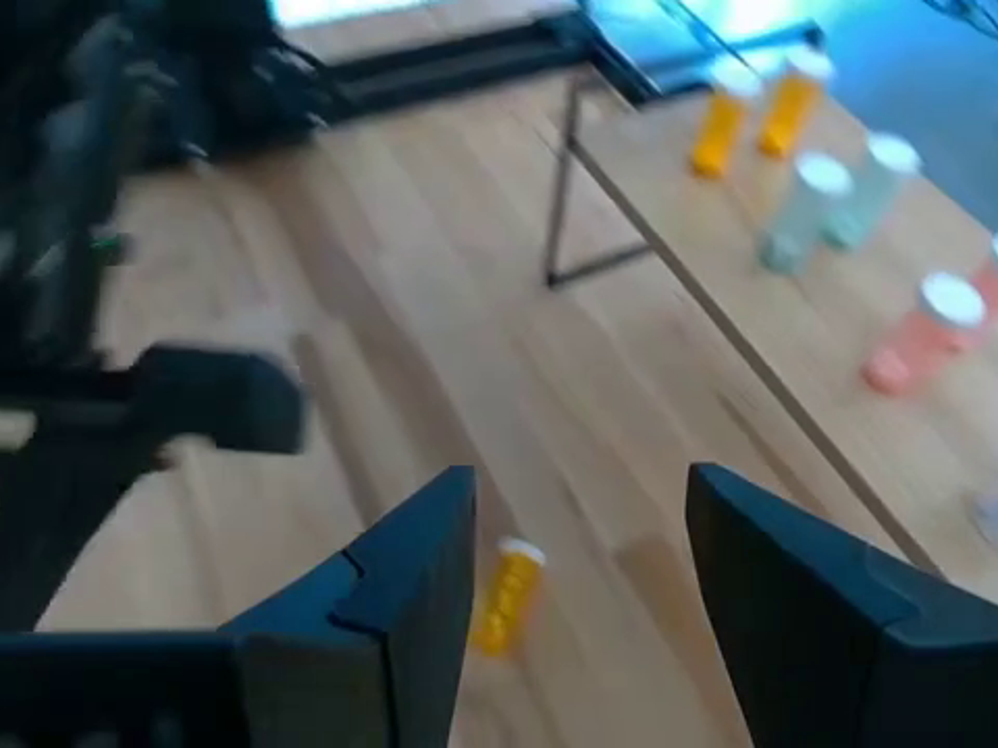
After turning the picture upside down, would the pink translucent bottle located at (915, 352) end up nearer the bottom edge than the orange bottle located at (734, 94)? no
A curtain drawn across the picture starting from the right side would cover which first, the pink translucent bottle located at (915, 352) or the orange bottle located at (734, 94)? the pink translucent bottle
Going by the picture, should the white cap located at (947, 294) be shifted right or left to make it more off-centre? right
